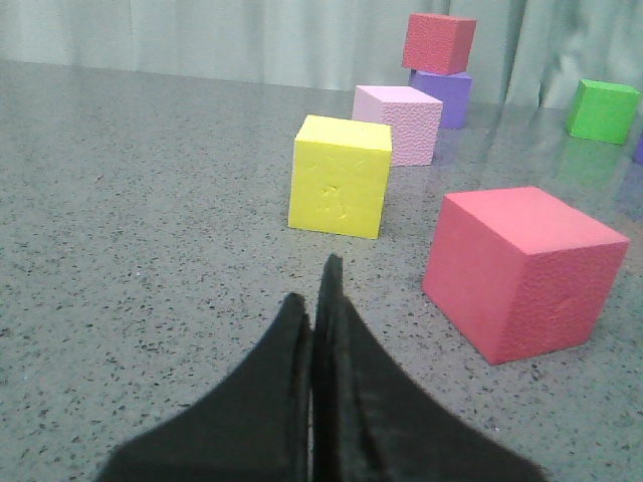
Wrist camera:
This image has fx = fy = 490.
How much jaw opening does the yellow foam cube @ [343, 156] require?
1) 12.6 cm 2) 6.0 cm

2)

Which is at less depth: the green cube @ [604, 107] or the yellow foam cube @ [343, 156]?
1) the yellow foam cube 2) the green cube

1)

